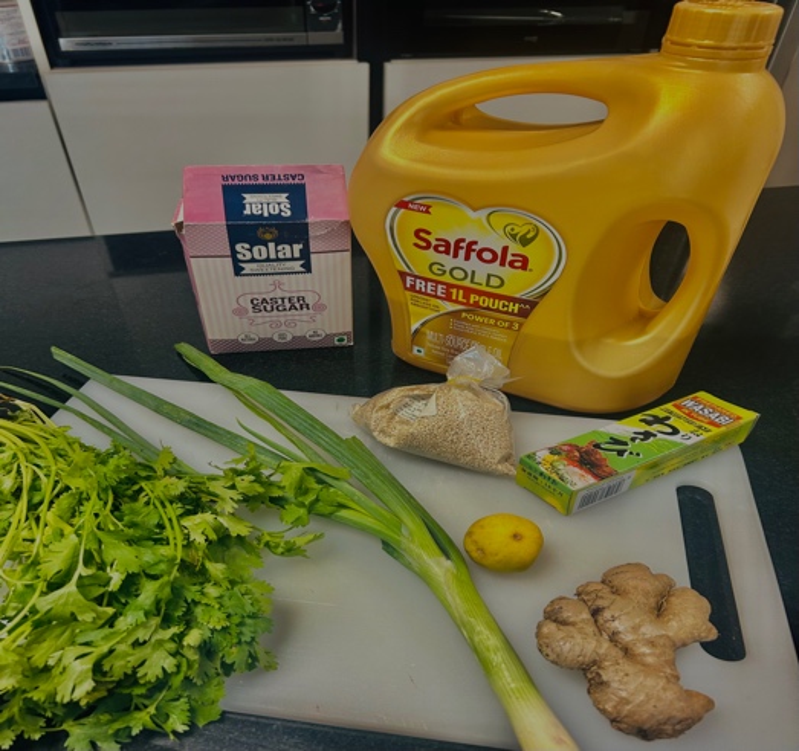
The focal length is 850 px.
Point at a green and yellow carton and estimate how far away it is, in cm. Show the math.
Location: (633, 452)
Edges: (523, 486), (755, 412)
Span in pixels = √((755 − 523)² + (486 − 412)²) = 244 px
Physical span ≈ 15.1 cm
Distance = focal length × physical span ÷ span in pixels = 850 × 15.1 ÷ 244 = 52.6 cm
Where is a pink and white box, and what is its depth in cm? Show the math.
Location: (269, 255)
Edges: (234, 167), (304, 347)
Span in pixels = √((304 − 234)² + (347 − 167)²) = 193 px
Physical span ≈ 13.2 cm
Distance = focal length × physical span ÷ span in pixels = 850 × 13.2 ÷ 193 = 58.1 cm
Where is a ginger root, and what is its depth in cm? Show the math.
Location: (631, 647)
Edges: (585, 583), (688, 728)
Span in pixels = √((688 − 585)² + (728 − 583)²) = 178 px
Physical span ≈ 9.1 cm
Distance = focal length × physical span ÷ span in pixels = 850 × 9.1 ÷ 178 = 43.5 cm
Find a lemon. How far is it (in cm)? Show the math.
Location: (503, 542)
Edges: (463, 541), (543, 544)
Span in pixels = √((543 − 463)² + (544 − 541)²) = 80 px
Physical span ≈ 4.5 cm
Distance = focal length × physical span ÷ span in pixels = 850 × 4.5 ÷ 80 = 47.8 cm
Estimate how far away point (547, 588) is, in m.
0.488
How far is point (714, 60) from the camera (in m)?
0.474
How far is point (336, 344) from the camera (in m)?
0.651
